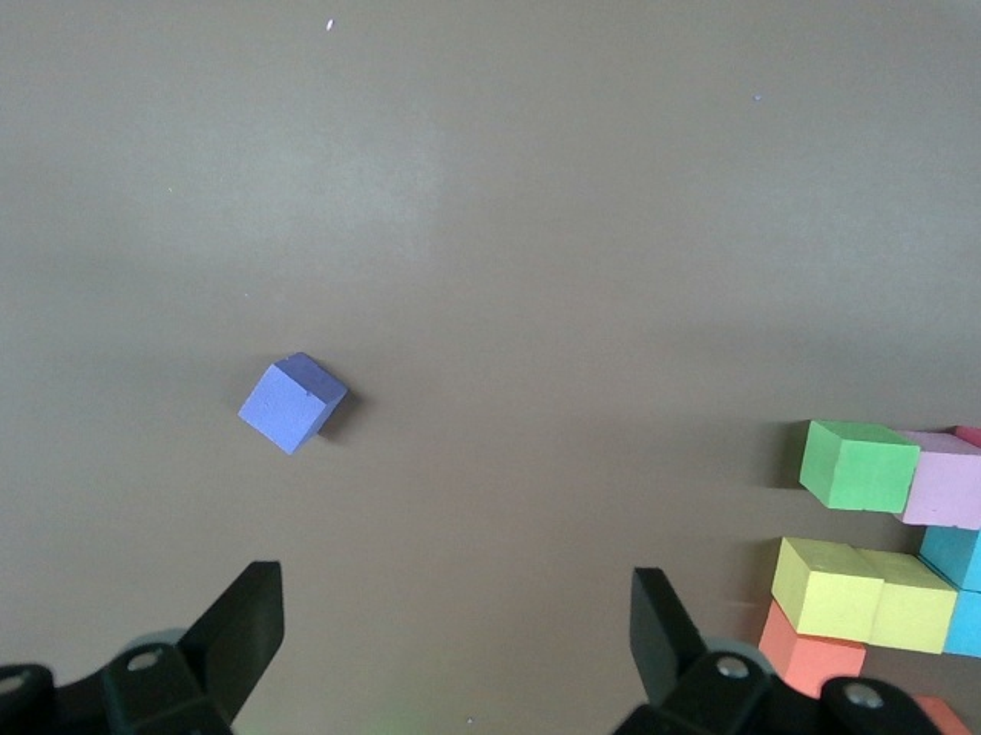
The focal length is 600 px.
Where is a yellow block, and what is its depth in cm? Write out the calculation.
Pixel: (825, 585)
Opposite edges: (820, 635), (834, 542)
Apparent span = √((834 − 820)² + (635 − 542)²) = 94 px
True span ≈ 8.3 cm
Distance from the camera = focal length × true span ÷ apparent span = 600 × 8.3 ÷ 94 = 53.0 cm
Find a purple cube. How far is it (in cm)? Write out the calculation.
Pixel: (295, 398)
Opposite edges: (266, 435), (319, 366)
Apparent span = √((319 − 266)² + (435 − 366)²) = 87 px
True span ≈ 7.8 cm
Distance from the camera = focal length × true span ÷ apparent span = 600 × 7.8 ÷ 87 = 53.8 cm
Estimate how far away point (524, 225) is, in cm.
51.8
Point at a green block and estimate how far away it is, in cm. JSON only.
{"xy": [860, 466], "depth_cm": 47.0}
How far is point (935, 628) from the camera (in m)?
0.49
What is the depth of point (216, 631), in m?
0.12
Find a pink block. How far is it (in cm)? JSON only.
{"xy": [944, 493], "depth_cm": 47.0}
